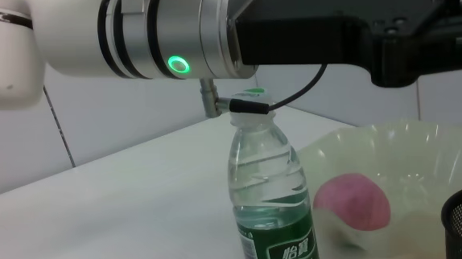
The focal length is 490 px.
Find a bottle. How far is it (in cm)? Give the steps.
Location: (273, 228)
Edges: (235, 218), (309, 201)
Size in the image = sqrt((309 - 235)^2 + (218 - 201)^2) = 76 px
Real size: about 5.7 cm
Distance from the camera = focal length * real size / size in the image = 490 * 5.7 / 76 = 36.8 cm
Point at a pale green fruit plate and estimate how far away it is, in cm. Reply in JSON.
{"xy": [381, 135], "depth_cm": 54.2}
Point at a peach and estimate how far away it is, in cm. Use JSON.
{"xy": [351, 203], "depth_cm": 42.3}
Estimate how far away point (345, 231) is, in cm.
40.0
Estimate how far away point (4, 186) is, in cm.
79.6
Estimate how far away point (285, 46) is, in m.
0.272
